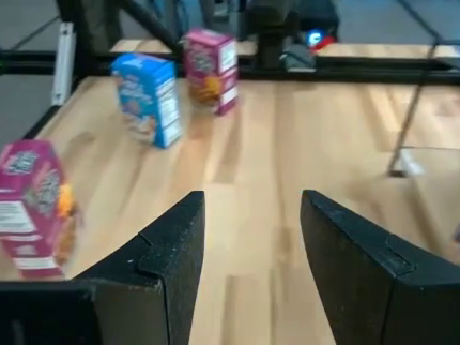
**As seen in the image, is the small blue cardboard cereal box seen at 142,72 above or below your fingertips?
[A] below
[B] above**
B

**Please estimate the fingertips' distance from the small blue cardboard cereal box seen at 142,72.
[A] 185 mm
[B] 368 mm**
B

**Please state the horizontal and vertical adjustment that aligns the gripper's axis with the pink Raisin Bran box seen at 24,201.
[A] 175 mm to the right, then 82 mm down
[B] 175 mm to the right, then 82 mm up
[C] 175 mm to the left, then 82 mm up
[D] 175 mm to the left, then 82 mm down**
D

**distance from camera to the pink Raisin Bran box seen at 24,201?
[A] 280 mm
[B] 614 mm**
A

